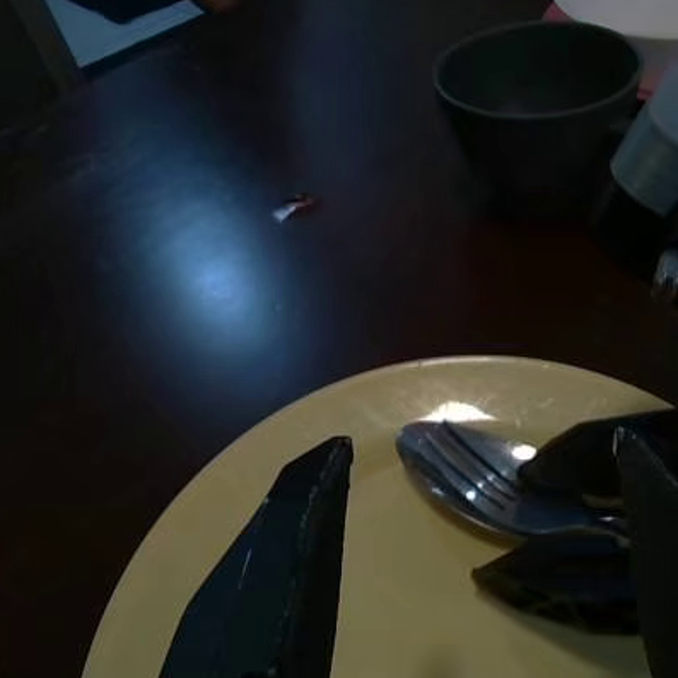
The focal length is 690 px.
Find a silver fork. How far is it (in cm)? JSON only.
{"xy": [446, 455], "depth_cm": 23.3}
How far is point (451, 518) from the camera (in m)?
0.22
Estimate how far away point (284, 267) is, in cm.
33.3
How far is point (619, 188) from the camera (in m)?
0.14
